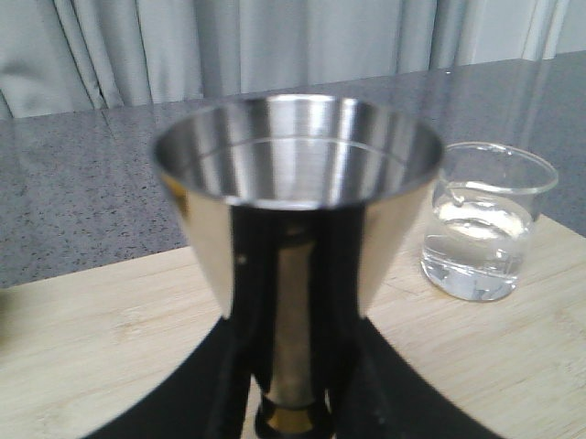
- From the camera, how far is the spot at 477,383? A rough figure will do. Write numbers in words.
- One hundred seventy-two millimetres.
- Measure how far the spot at 182,129 and the spot at 88,176 are from each other. A rough figure will do. Write numbers in words.
- Three hundred thirteen millimetres.
- What's the spatial distance between the spot at 142,338 and the spot at 426,69? A rough figure will do. Write numbers in words.
- Six hundred thirty-three millimetres.
